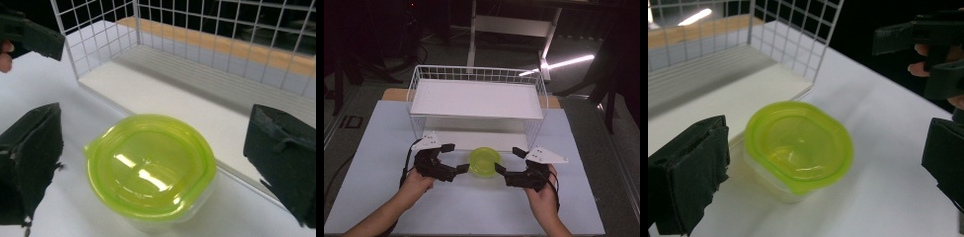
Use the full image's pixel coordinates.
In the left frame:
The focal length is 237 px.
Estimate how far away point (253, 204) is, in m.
0.220
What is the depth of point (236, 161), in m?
0.243
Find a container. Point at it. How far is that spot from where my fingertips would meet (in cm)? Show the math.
Where the fingertips would meet: pixel (148, 120), depth ~ 11.2 cm
Container: pixel (150, 169), depth ~ 19.9 cm
Ahead = object depth - fingertip depth = 19.9 - 11.2 = 8.7 cm
Right of the fingertips ~ 0.8 cm
Down from the fingertips ~ 4.6 cm
Total distance = sqrt(ahead**2 + right**2 + down**2) = sqrt(8.7**2 + 0.8**2 + 4.6**2) = 9.9 cm
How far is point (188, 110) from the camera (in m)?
0.310
